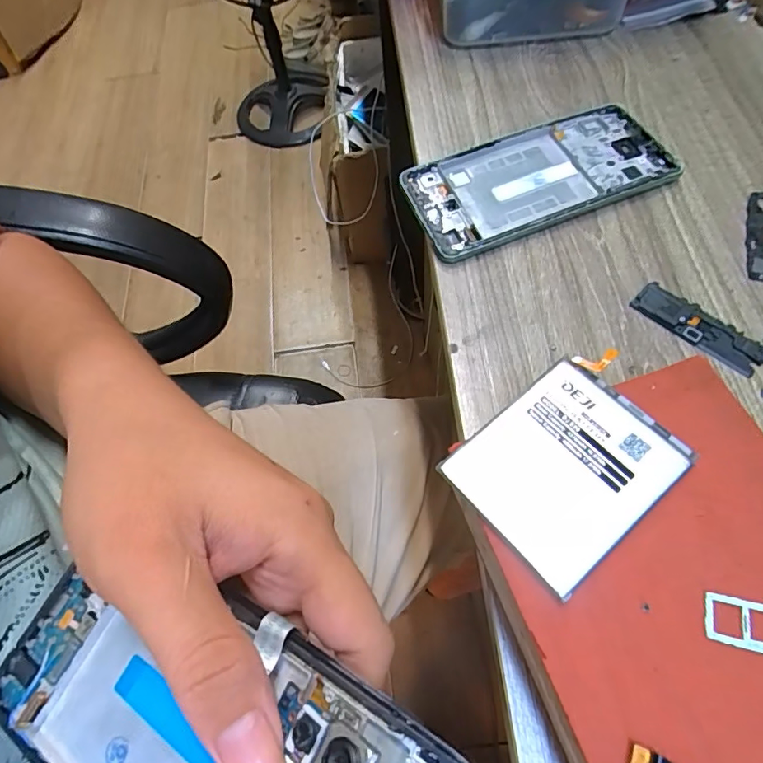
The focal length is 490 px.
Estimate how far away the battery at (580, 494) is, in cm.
18.3
